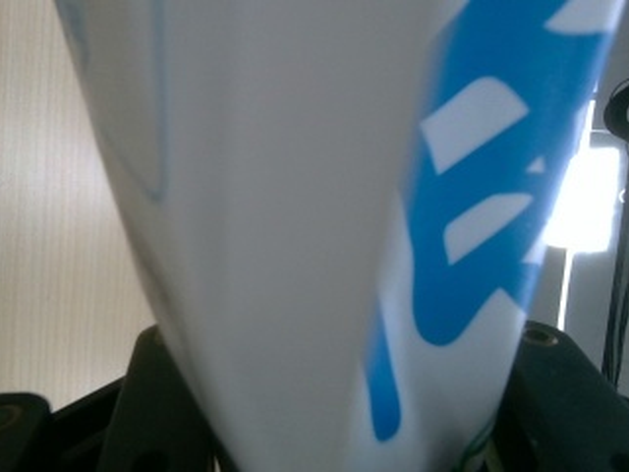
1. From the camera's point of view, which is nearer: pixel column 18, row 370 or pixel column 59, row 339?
Pixel column 18, row 370
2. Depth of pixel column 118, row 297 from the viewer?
~37.0 cm
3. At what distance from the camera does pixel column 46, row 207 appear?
~23.3 cm
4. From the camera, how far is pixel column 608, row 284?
~173.6 cm
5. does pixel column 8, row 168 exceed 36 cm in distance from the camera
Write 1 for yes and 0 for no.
0
